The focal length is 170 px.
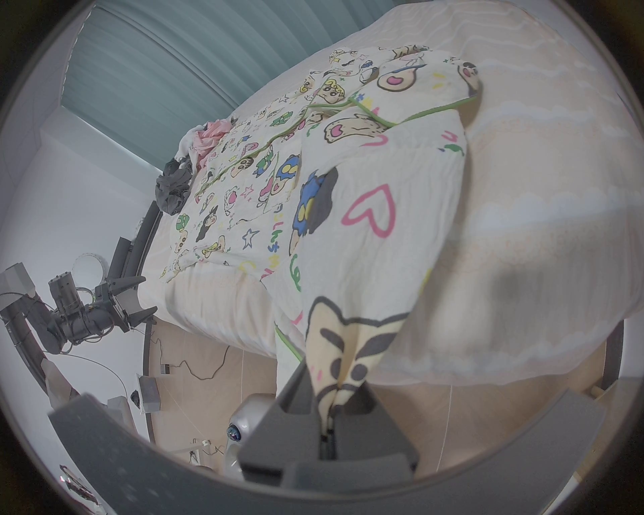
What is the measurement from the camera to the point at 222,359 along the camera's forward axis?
29.48 inches

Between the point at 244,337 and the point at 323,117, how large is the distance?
0.757ft

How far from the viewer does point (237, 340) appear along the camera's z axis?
0.535 ft

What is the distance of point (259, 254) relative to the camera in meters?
0.151

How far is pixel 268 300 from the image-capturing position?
0.442ft

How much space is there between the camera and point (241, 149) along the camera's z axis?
301 mm

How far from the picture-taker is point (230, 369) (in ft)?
2.292

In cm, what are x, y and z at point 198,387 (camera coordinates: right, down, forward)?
(-78.0, 81.7, 78.6)

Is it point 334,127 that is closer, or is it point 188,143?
point 334,127

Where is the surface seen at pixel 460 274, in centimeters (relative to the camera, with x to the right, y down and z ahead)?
(7.1, 0.8, 7.4)

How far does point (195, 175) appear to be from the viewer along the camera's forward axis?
595mm

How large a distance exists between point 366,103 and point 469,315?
0.153 m

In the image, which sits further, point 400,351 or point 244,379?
point 244,379

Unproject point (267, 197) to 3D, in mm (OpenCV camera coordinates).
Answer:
(-58, -63, 174)

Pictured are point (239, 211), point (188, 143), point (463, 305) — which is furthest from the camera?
point (188, 143)

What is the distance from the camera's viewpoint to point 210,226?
0.243 meters

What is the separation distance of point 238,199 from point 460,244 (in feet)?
0.799

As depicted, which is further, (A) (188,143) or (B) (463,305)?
(A) (188,143)

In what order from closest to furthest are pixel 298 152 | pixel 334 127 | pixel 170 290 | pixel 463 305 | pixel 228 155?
pixel 463 305 → pixel 334 127 → pixel 298 152 → pixel 170 290 → pixel 228 155

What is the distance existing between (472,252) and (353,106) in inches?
5.40

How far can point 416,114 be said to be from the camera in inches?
3.33

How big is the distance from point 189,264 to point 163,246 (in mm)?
426

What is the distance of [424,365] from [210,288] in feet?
0.748
